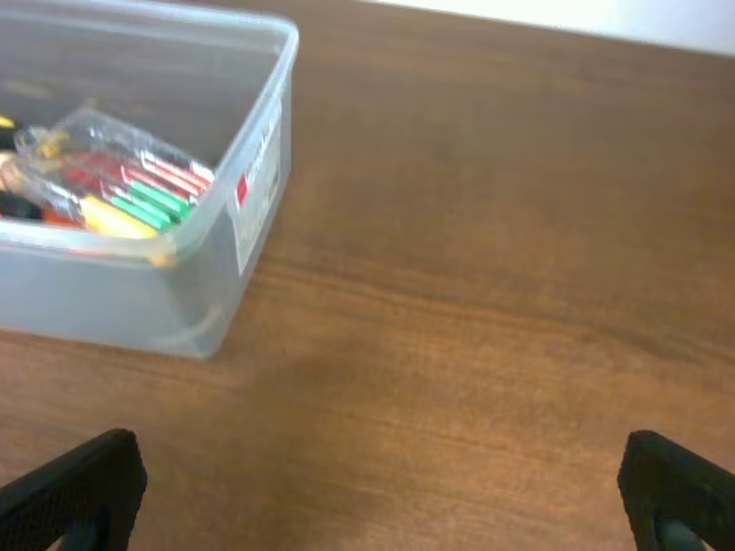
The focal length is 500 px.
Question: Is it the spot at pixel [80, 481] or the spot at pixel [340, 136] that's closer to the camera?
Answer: spot at pixel [80, 481]

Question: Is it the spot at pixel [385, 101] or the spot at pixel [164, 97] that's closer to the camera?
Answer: spot at pixel [164, 97]

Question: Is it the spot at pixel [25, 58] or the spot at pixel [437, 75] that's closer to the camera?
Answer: spot at pixel [25, 58]

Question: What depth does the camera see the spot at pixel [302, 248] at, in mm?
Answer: 314

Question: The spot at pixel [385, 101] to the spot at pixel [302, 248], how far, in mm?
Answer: 185

